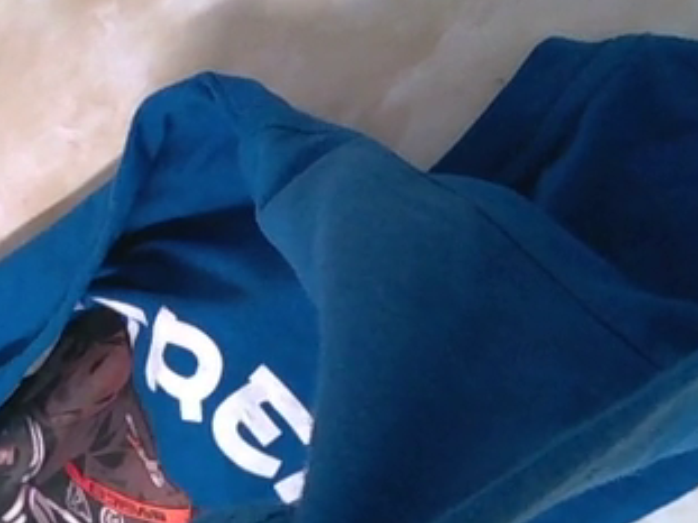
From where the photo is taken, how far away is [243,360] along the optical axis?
264mm

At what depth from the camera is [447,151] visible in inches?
10.62

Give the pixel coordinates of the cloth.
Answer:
[521,304]

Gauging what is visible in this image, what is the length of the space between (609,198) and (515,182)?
0.025 metres

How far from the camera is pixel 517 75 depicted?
0.862ft

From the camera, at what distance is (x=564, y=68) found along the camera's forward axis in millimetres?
258

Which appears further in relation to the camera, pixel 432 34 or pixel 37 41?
pixel 37 41

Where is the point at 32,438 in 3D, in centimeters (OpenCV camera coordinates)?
(-11.3, 6.3, 30.2)

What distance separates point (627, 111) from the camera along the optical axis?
249mm

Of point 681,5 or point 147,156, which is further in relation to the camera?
point 147,156

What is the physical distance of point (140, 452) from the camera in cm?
27.7

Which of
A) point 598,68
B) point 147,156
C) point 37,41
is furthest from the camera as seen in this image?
point 37,41

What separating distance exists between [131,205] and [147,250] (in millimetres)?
16

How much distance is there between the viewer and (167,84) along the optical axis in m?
0.301

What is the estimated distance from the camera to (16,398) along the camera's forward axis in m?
0.306

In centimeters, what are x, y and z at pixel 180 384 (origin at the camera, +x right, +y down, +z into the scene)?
(-5.2, 3.8, 26.9)

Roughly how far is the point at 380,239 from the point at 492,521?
6.6 centimetres
